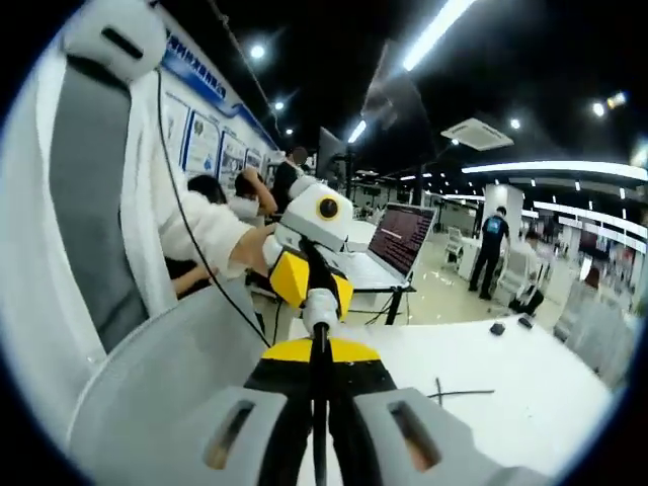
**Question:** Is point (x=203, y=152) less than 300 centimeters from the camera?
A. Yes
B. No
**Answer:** A

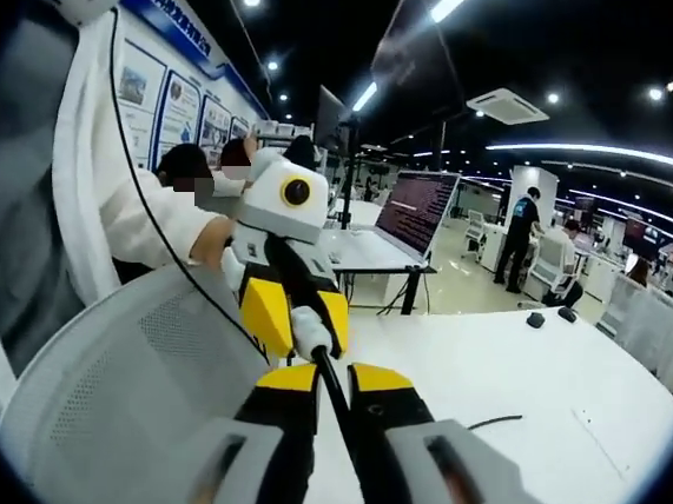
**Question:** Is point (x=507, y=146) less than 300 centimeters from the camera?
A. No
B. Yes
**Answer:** A

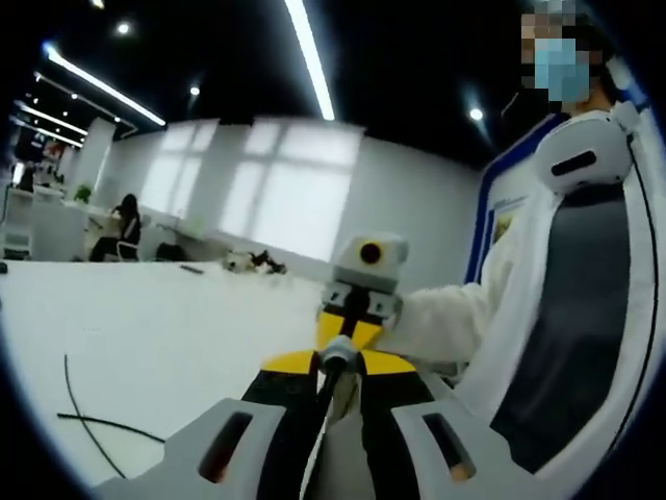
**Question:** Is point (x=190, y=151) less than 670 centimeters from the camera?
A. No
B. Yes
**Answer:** B

